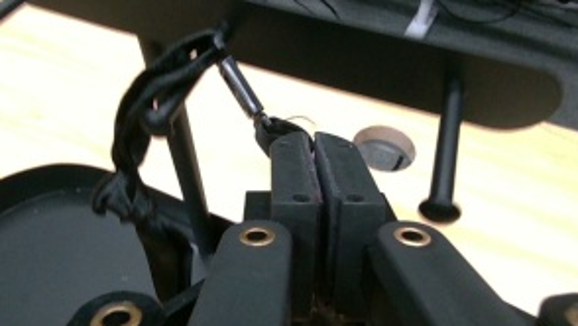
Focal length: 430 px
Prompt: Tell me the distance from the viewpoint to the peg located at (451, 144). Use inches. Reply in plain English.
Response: The peg located at (451, 144) lies at roughly 4.0 in from the camera.

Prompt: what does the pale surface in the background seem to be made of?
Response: light wood, or something wood-look

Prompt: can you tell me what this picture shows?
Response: a black gripper has its jaws closed on the end of a dark, twisted cord-like item, next to a black stand above a pale surface.

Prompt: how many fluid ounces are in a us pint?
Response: there are 16 fluid ounces in a us pint.

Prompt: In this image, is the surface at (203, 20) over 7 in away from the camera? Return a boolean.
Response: false

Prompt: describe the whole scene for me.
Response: a black two-jaw gripper with brass-coloured rings at its joints reaches in from the bottom, pinching the end of a dark twisted strand with a shiny metal piece on it. around it is a black stand with a rod sticking out and a rounded black tray at the left. behind that is a pale wood-look surface with a round hole, and some dark grey material along the top right.

